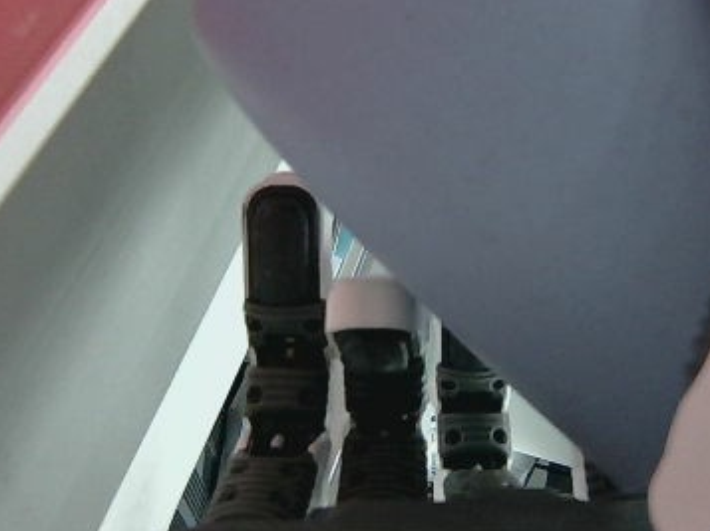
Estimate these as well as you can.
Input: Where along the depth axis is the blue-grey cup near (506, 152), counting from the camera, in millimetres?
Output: approximately 112 millimetres
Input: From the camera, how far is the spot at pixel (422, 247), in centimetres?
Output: approximately 11.7 centimetres
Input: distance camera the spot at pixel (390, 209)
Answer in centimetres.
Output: approximately 11.7 centimetres
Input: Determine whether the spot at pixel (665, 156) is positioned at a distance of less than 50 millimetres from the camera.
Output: no
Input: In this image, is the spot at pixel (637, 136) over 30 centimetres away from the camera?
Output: no
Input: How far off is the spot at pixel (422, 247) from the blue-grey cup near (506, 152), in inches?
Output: approximately 0.6 inches
